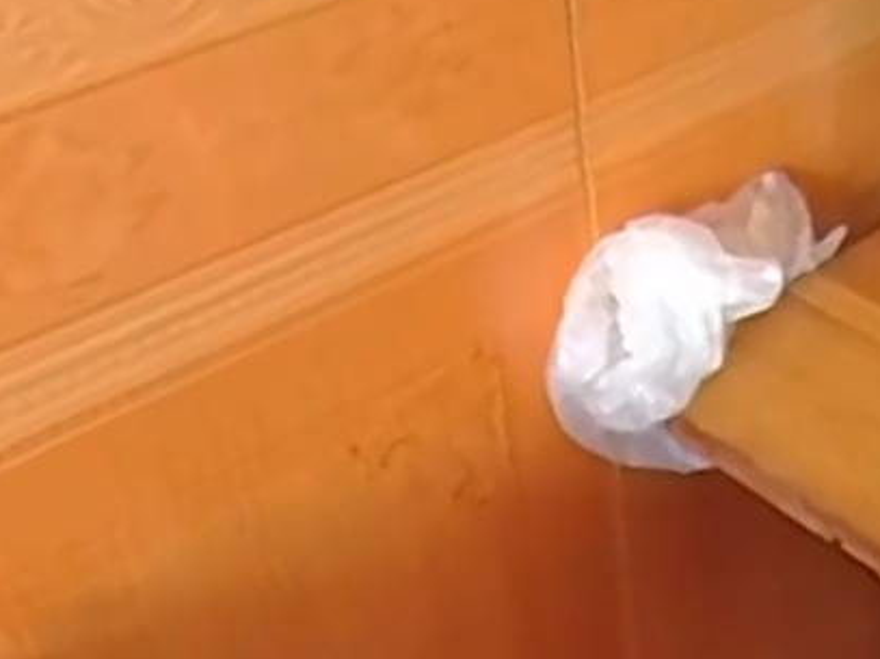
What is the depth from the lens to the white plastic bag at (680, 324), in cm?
71.3
